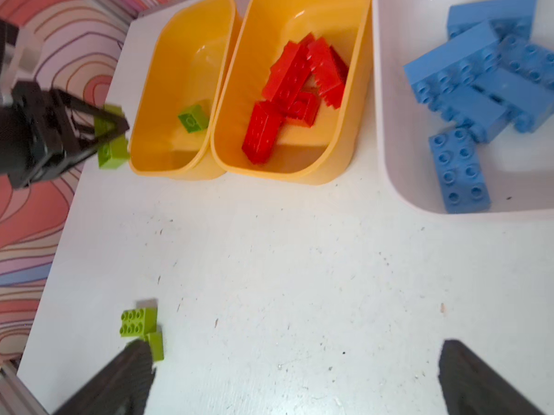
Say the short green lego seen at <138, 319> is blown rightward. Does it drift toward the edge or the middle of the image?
The middle.

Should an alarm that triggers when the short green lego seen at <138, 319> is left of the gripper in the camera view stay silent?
No.

